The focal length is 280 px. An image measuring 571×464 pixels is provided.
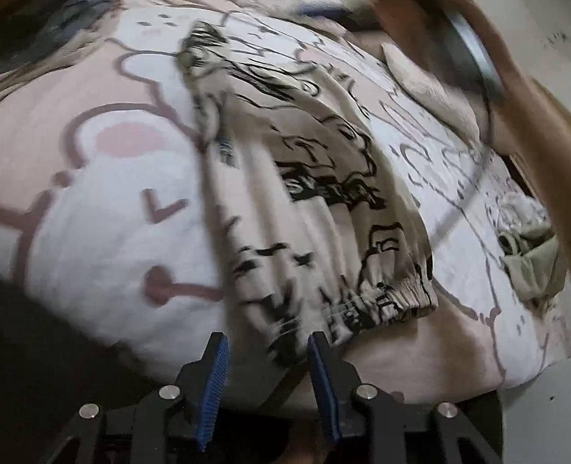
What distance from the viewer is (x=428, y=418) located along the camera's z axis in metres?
0.060

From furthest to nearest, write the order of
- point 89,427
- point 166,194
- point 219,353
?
point 166,194 > point 219,353 > point 89,427

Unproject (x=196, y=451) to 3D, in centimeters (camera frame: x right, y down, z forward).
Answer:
(-2.3, 5.9, 5.4)

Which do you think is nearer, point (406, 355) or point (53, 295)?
point (53, 295)

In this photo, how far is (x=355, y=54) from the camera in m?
0.767

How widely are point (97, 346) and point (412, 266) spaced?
0.217 metres

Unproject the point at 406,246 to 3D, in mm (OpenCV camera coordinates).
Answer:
(95, 9, 201)

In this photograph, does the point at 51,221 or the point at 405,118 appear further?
the point at 405,118

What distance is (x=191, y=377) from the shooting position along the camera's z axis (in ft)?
0.250

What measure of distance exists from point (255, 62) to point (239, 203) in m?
0.301

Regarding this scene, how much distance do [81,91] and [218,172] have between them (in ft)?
0.498

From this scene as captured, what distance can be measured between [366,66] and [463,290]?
736mm

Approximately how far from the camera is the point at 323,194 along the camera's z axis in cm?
19.8

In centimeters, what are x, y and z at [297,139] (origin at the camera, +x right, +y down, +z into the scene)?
(1.1, -8.0, 22.5)

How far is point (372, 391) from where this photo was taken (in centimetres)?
6.9

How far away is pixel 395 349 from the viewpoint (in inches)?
6.92

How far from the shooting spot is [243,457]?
185mm

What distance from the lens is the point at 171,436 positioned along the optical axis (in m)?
0.052

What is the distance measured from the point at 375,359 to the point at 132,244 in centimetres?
16.8

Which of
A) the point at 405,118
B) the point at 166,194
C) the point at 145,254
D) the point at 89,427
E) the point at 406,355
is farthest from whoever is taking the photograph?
the point at 405,118

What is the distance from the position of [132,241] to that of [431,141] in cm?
64.0

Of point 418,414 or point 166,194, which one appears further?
point 166,194

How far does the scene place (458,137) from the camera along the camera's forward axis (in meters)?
0.814
